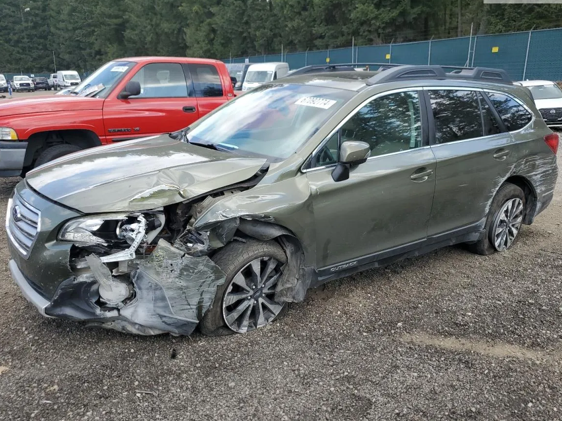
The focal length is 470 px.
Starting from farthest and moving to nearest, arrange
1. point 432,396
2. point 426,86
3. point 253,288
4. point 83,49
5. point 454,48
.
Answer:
point 83,49, point 454,48, point 426,86, point 253,288, point 432,396

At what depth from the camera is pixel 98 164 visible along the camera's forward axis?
3441 millimetres

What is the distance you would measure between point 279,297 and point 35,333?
172 centimetres

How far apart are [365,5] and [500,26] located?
367 inches

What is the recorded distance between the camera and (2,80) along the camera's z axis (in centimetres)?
4450

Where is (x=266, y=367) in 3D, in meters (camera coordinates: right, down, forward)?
(-0.09, 1.00, 2.96)

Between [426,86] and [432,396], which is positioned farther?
[426,86]

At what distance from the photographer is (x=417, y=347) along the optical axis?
324 cm

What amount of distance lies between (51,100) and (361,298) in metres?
5.20

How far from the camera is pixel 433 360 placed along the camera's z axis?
10.1 ft

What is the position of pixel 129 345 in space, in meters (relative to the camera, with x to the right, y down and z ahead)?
(-1.02, 0.91, 3.13)

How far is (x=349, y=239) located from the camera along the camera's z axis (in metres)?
3.56

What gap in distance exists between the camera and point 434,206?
13.2 feet

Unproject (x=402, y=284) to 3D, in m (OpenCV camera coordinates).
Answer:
(1.10, 0.67, 4.21)

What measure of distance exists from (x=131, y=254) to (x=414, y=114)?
2577 millimetres

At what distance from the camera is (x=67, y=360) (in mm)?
2965

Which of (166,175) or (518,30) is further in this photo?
(518,30)

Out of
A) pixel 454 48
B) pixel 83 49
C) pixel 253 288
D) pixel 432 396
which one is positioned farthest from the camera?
pixel 83 49

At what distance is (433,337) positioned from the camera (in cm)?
337

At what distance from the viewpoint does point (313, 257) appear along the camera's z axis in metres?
3.41

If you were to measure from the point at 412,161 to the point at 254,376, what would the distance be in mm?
2123

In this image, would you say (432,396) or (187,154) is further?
(187,154)

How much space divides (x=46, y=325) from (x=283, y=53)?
125 feet
